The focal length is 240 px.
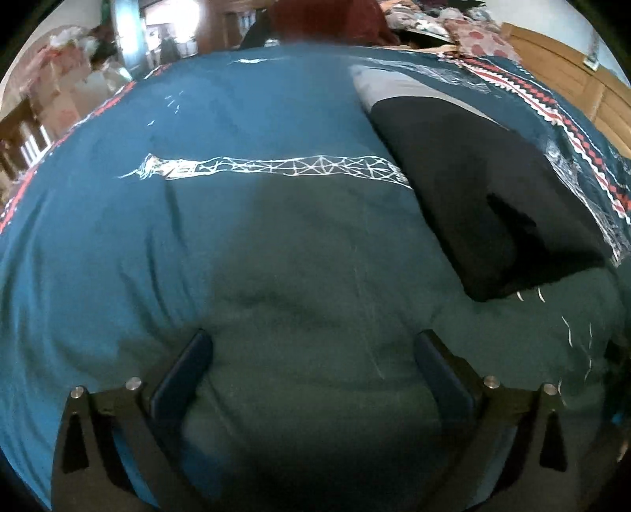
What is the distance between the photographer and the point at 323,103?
0.25 meters

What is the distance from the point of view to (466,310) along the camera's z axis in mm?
116

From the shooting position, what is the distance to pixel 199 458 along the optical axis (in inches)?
2.58

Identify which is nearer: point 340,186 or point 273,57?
point 340,186

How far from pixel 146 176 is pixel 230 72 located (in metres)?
0.40

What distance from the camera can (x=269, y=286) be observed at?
4.57 inches

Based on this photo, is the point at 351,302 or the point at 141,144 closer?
the point at 351,302

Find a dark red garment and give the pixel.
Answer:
[327,19]

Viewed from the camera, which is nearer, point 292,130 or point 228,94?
point 292,130

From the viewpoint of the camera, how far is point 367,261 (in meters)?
0.13

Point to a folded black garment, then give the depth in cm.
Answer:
[485,189], 11.6 cm

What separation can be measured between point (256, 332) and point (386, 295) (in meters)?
0.07

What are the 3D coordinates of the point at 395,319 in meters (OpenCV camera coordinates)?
(0.039, 0.027, 0.111)

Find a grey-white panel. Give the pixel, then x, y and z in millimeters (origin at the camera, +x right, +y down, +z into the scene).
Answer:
(394, 85), at (101, -227, 237)

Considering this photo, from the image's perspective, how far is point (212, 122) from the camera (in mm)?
221

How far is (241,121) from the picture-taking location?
0.22 metres

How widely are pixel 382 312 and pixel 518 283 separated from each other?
0.10 m

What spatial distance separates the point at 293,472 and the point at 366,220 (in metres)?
0.14

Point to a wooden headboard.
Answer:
[572,59]

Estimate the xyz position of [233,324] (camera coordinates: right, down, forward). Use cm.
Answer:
(-3.7, 2.7, 10.4)

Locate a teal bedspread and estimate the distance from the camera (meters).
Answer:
(244, 129), 0.208 meters

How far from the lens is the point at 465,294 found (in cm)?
12.5
